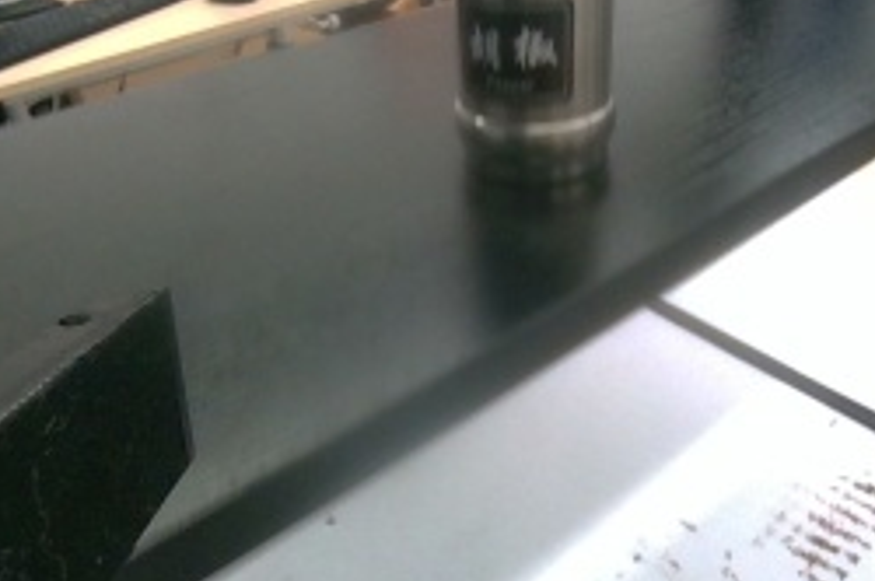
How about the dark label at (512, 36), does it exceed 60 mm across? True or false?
False.
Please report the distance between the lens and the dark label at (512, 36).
0.173 m.
